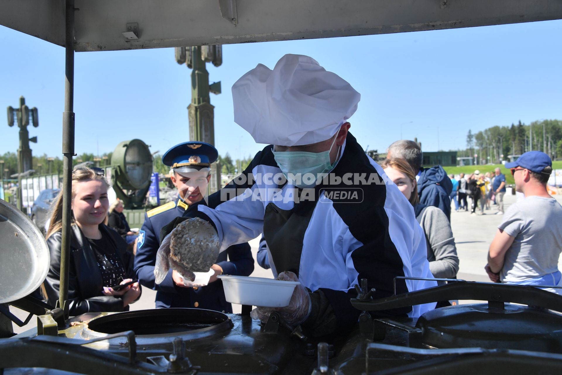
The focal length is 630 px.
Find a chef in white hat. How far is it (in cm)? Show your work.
Pixel: (316, 198)
Opposite edges: (260, 66), (375, 315)
Size in the image = √((375 − 260)² + (315 − 66)²) = 274 px
Physical size ≈ 69.5 cm
Depth = focal length × physical size / size in the image = 630 × 69.5 / 274 = 159.8 cm
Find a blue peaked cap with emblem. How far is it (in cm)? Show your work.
Pixel: (190, 154)
Opposite edges: (162, 158), (218, 152)
Size in the image = √((218 − 162)² + (158 − 152)²) = 56 px
Physical size ≈ 28.0 cm
Depth = focal length × physical size / size in the image = 630 × 28.0 / 56 = 315.0 cm
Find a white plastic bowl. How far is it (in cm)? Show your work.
Pixel: (257, 291)
Opposite edges: (224, 288), (292, 294)
Size in the image = √((292 − 224)² + (294 − 288)²) = 68 px
Physical size ≈ 15.3 cm
Depth = focal length × physical size / size in the image = 630 × 15.3 / 68 = 141.8 cm
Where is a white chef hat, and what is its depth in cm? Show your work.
Pixel: (293, 102)
Opposite edges: (234, 103), (360, 99)
Size in the image = √((360 − 234)² + (103 − 99)²) = 126 px
Physical size ≈ 31.5 cm
Depth = focal length × physical size / size in the image = 630 × 31.5 / 126 = 157.5 cm
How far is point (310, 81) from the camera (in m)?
1.573
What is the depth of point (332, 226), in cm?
156.0
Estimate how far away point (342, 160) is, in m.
1.683
